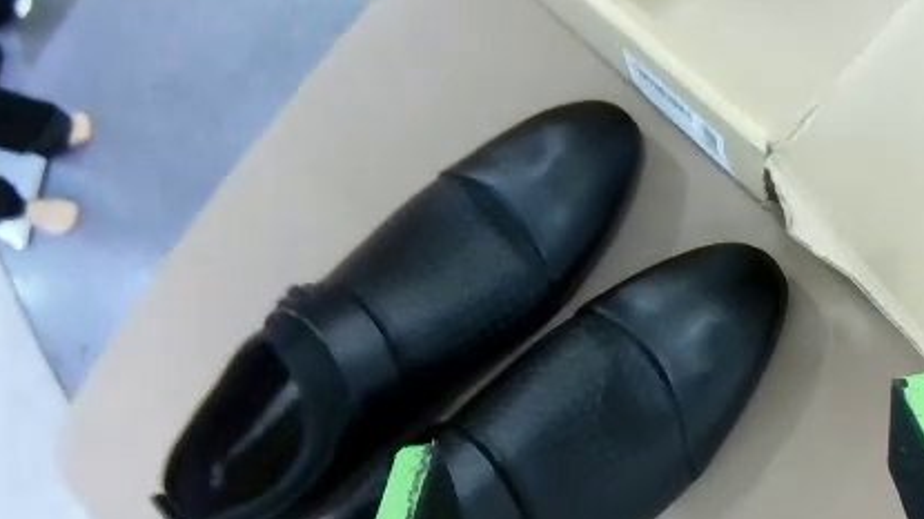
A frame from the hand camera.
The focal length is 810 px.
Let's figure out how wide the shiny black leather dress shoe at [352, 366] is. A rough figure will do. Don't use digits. Seven centimetres.
